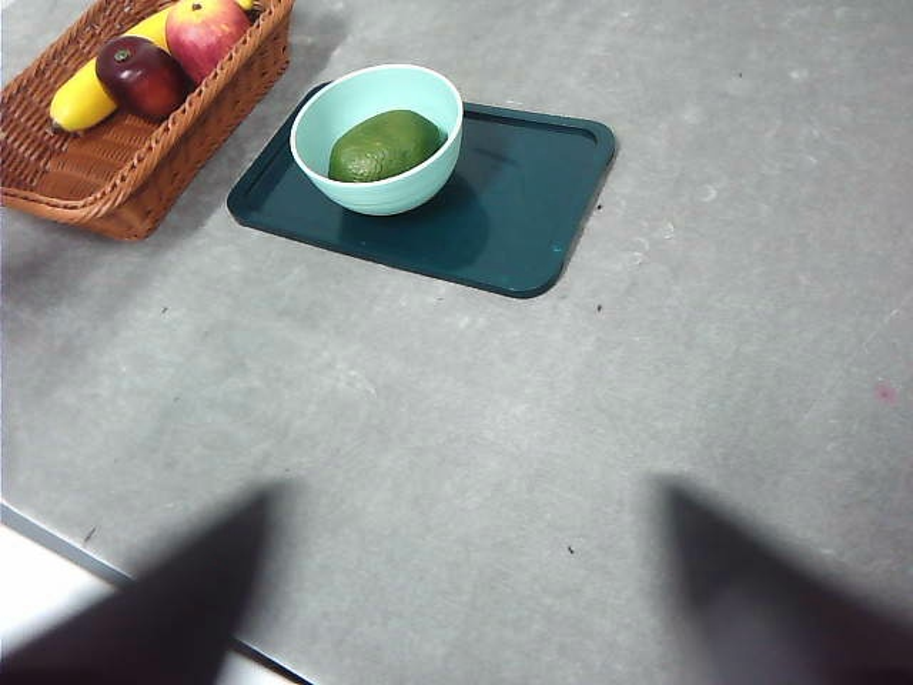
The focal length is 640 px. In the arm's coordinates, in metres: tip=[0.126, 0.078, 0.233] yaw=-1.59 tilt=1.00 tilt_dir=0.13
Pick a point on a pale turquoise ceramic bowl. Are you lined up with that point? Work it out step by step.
Pale turquoise ceramic bowl: at (375, 194)
Going straight down, the gripper lands at: (566, 672)
Gap right in the image ~ -0.095 m
Gap up in the image ~ 0.266 m
Image right, in the arm's axes = (cos(yaw), sin(yaw)) = (cos(-1.59), sin(-1.59)) = (-0.019, -1.000)
Image up, in the arm's axes = (-sin(yaw), cos(yaw)) = (1.000, -0.019)
Move = gap right * image right + gap up * image up = -0.095 * (-0.019, -1.000) + 0.266 * (1.000, -0.019) = (0.268, 0.090) m
New position = tip + move = (0.126, 0.078) + (0.268, 0.090) = (0.394, 0.168) m
Distance to move = sqrt(0.268**2 + 0.090**2) = 0.283 m
Lined up (within 0.02 m)? 0.283 >= 0.02, so no
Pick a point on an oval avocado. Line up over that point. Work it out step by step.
Oval avocado: at (383, 146)
Going straight down, the gripper lands at: (566, 672)
Gap right in the image ~ -0.093 m
Gap up in the image ~ 0.312 m
Image right, in the arm's axes = (cos(yaw), sin(yaw)) = (cos(-1.59), sin(-1.59)) = (-0.019, -1.000)
Image up, in the arm's axes = (-sin(yaw), cos(yaw)) = (1.000, -0.019)
Move = gap right * image right + gap up * image up = -0.093 * (-0.019, -1.000) + 0.312 * (1.000, -0.019) = (0.314, 0.087) m
New position = tip + move = (0.126, 0.078) + (0.314, 0.087) = (0.440, 0.165) m
Distance to move = sqrt(0.314**2 + 0.087**2) = 0.326 m
Lined up before the move (within 0.02 m)? 0.326 >= 0.02, so no
